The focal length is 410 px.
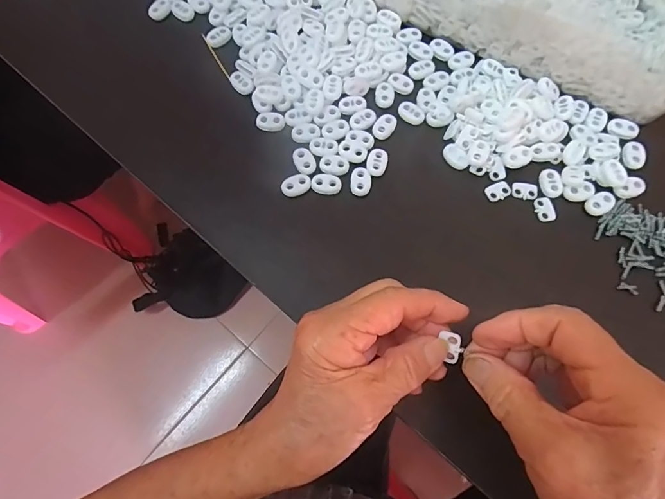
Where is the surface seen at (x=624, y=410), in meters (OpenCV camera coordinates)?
(0.113, 0.062, 0.157)

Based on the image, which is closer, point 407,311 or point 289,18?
point 407,311

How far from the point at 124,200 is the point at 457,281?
34.07 inches

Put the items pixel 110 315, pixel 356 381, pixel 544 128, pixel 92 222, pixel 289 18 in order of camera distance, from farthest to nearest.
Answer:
pixel 110 315, pixel 92 222, pixel 289 18, pixel 544 128, pixel 356 381

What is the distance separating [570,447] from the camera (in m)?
0.16

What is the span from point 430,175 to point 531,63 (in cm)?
12.6

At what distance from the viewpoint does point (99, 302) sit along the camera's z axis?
3.540ft

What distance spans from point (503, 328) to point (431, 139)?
174mm

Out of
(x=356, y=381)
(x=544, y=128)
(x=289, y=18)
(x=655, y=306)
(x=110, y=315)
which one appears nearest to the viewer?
(x=356, y=381)

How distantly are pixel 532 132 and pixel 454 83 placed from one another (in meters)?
0.07

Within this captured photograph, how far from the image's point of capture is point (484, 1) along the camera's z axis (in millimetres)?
325

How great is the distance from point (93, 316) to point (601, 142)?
1.19 meters

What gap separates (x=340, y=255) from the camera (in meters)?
0.32

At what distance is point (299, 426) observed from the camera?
0.632ft

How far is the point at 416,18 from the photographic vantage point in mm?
352

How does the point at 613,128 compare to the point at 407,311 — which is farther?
the point at 613,128

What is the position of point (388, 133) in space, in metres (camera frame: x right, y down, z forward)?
(0.044, -0.092, 0.322)

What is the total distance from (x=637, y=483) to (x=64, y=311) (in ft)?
4.12

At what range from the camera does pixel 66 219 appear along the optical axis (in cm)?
81.4

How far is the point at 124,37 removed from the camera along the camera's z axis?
0.58 m

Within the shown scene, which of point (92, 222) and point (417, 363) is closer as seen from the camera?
point (417, 363)

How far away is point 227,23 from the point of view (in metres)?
0.35

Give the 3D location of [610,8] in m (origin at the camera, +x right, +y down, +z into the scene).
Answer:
(0.238, -0.207, 0.349)
